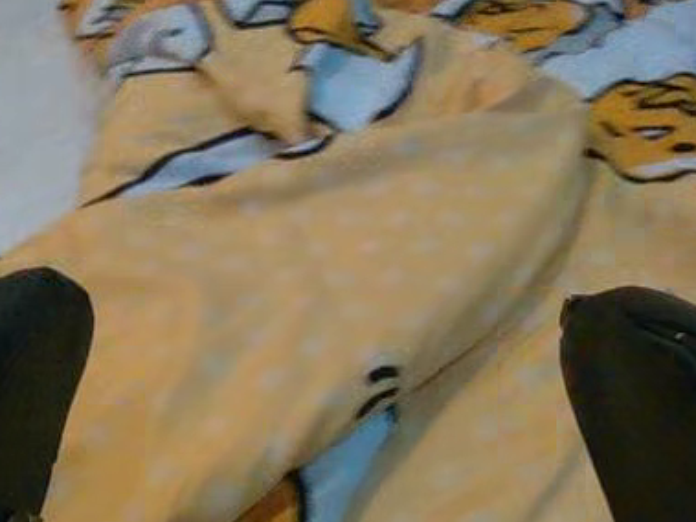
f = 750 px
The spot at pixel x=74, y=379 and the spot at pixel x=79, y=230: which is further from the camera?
The spot at pixel x=79, y=230
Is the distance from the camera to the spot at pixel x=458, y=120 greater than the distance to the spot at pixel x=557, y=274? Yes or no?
Yes
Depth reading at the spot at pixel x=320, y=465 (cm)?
Approx. 28 centimetres
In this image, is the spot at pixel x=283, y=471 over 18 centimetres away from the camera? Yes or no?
Yes
